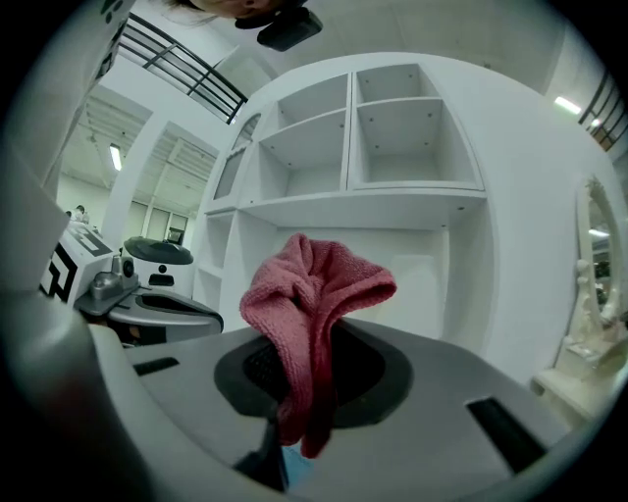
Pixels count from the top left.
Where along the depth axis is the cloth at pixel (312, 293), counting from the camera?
3.8 inches
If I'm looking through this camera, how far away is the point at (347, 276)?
4.0 inches
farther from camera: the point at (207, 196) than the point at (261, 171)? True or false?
true
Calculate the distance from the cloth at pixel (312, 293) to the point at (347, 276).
1.1 inches
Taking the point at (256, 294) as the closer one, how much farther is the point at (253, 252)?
19.9 inches
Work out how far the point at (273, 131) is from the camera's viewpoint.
23.1 inches
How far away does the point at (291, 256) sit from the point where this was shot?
4.1 inches
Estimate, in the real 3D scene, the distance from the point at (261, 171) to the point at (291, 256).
23.9 inches
